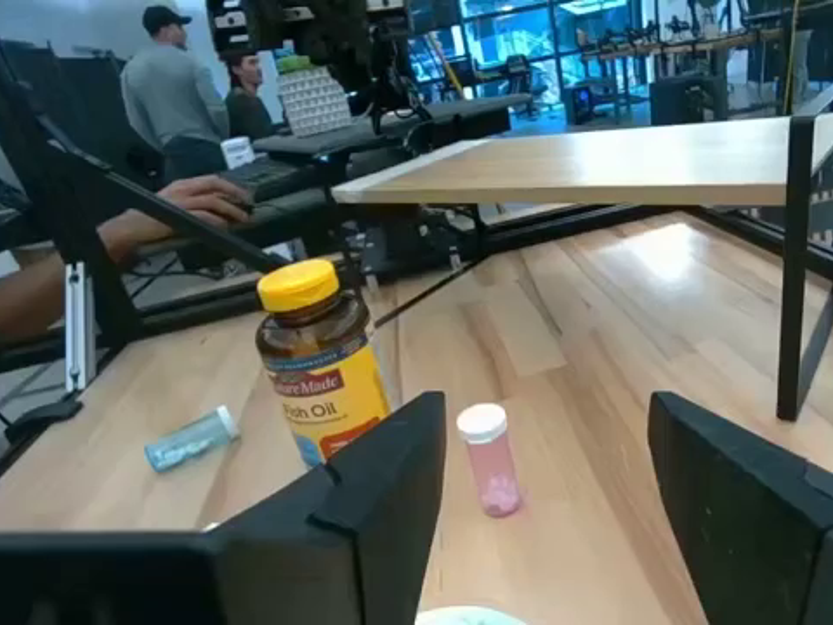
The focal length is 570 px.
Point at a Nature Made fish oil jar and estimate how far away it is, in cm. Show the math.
Position in the image: (314, 341)
Edges: (269, 378), (366, 339)
Size in pixels = √((366 − 269)² + (378 − 339)²) = 105 px
True size ≈ 5.8 cm
Depth = focal length × true size / size in pixels = 570 × 5.8 / 105 = 31.5 cm
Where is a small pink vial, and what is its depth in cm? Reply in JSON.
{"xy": [479, 422], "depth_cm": 29.5}
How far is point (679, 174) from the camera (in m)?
0.34
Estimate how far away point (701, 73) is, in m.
4.69
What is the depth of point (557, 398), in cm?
41.1
